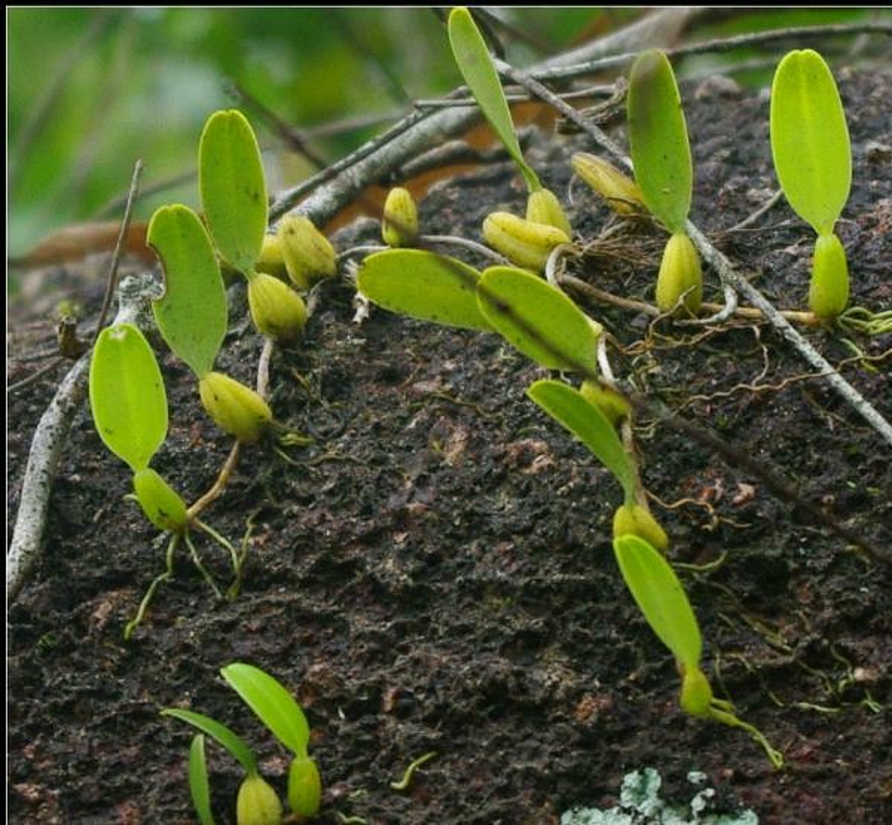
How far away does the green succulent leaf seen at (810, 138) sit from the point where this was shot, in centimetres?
around 39.0 centimetres
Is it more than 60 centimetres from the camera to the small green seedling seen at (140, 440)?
no
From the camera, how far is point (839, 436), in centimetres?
around 39.1 centimetres
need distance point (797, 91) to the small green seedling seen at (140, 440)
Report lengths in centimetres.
around 14.5 centimetres
